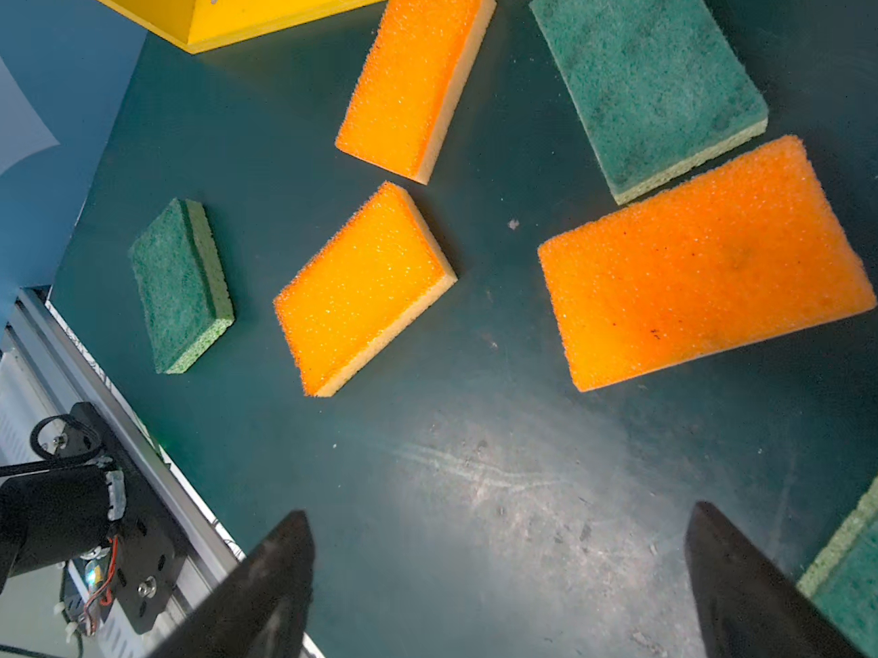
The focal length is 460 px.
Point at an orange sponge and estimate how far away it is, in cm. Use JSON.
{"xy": [719, 265], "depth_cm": 18.6}
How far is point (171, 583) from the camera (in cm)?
32.5
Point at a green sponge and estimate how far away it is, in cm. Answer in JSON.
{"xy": [172, 251], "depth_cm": 36.6}
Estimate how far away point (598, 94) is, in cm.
22.2
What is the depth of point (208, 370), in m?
0.354
